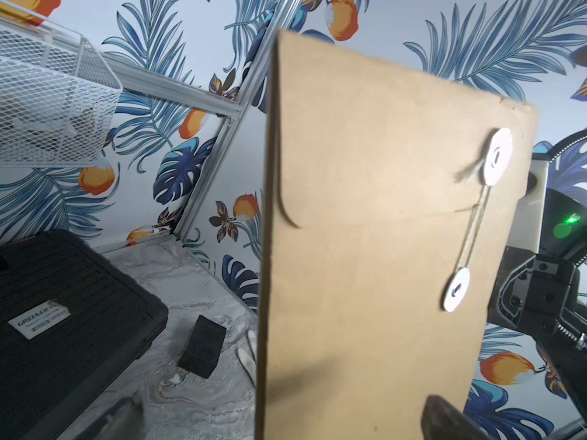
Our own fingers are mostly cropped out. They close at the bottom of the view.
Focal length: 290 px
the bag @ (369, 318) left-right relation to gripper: Right.
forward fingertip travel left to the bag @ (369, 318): 3 centimetres.
